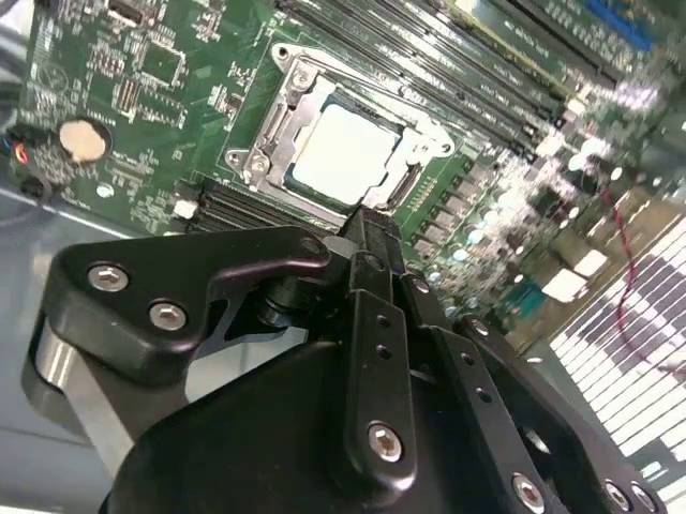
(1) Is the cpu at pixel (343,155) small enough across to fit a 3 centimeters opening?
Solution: no
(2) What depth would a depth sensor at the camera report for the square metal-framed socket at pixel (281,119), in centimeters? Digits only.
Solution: 20.2
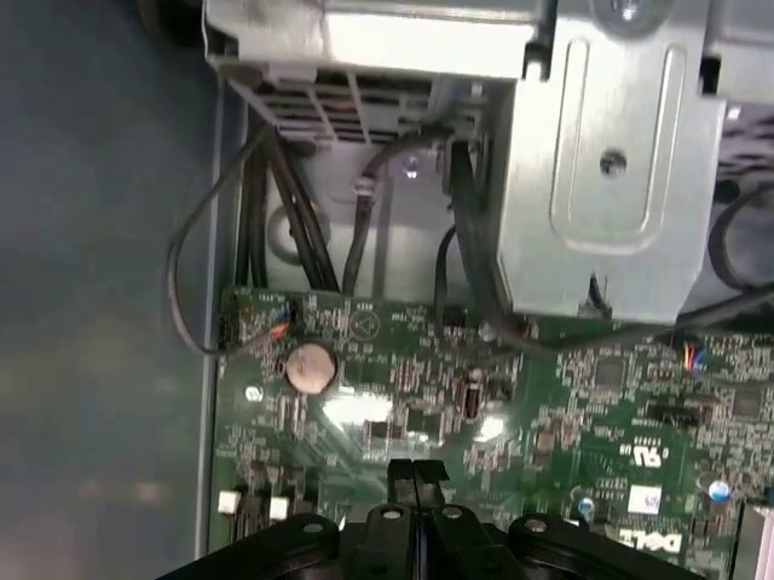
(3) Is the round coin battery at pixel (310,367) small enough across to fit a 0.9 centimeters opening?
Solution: no
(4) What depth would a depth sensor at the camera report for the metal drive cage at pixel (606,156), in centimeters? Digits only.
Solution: 11.0
